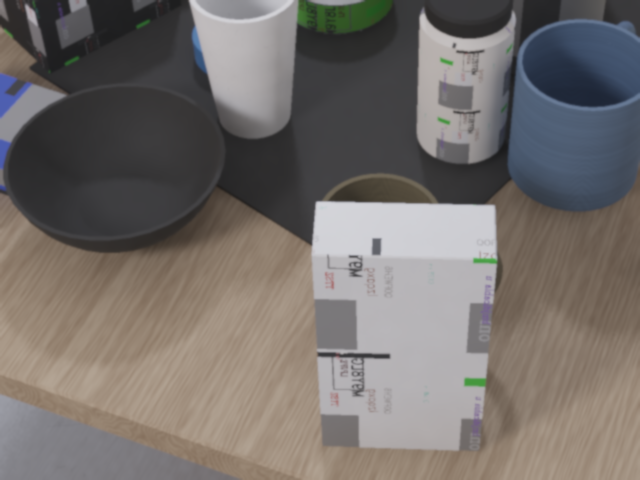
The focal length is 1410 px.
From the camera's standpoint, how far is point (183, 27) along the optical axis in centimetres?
106.5

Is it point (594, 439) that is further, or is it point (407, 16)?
point (407, 16)

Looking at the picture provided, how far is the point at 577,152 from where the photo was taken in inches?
34.87

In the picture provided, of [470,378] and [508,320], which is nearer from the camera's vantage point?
[470,378]

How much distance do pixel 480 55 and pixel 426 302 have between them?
23.0cm

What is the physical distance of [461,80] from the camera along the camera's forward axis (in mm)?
895

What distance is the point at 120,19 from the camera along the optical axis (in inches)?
41.25

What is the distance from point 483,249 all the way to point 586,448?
0.181m

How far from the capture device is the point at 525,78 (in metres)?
0.880

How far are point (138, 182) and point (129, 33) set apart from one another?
163mm

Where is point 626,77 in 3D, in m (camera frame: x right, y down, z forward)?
(0.202, -0.107, 0.927)

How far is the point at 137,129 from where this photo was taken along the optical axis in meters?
0.961

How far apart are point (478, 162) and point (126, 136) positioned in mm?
241

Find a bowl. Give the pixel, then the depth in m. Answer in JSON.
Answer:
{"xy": [115, 166], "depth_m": 0.960}

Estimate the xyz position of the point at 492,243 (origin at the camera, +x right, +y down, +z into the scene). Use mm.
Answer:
(84, 2, 689)

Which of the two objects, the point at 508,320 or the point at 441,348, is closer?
the point at 441,348

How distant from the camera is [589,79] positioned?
3.112 ft

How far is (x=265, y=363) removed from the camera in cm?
85.4

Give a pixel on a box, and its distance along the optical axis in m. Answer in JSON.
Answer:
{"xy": [403, 322], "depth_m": 0.723}
